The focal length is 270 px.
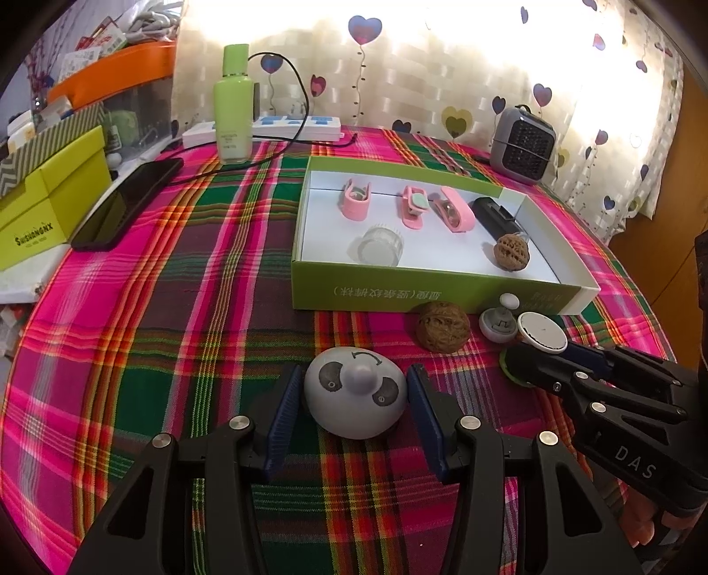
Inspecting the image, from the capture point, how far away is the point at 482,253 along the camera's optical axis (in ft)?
0.695

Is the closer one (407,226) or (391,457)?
(391,457)

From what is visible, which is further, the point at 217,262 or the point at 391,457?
the point at 217,262

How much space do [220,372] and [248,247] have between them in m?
0.096

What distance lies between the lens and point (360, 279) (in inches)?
5.24

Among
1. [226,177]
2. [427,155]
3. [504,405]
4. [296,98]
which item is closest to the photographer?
[504,405]

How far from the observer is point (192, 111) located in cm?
37.3

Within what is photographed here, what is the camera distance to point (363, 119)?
458mm

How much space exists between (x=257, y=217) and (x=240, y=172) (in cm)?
10.6

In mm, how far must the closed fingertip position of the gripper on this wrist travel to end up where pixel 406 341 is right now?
36

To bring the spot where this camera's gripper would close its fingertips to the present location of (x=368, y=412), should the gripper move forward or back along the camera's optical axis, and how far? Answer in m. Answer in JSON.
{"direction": "back", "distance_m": 0.027}

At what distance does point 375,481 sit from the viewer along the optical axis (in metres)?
0.098

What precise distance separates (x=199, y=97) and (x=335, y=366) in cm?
57.6

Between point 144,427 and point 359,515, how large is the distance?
0.354 feet

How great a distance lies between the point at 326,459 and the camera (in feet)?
0.337

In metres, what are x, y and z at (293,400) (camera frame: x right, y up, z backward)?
(-0.024, -0.039, -0.100)

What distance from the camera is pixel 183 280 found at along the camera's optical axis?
155 millimetres

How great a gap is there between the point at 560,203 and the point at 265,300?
540 mm

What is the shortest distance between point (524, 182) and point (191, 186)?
51.8cm

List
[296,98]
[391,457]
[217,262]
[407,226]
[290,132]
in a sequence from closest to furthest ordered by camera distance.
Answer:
[391,457]
[217,262]
[407,226]
[290,132]
[296,98]

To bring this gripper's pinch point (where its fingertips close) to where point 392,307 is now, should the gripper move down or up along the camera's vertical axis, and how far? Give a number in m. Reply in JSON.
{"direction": "up", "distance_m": 0.031}

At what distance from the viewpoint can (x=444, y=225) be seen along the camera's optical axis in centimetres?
22.9

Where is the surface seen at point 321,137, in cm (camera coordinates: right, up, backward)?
(-4.7, 24.2, -35.1)

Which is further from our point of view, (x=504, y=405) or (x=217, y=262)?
(x=217, y=262)

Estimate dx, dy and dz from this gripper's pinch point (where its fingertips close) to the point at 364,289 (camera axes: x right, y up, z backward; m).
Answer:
(0.006, 0.040, -0.009)

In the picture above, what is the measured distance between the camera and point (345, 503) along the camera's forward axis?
9.1cm

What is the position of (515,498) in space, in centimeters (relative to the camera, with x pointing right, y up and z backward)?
(8.2, -9.9, -9.1)
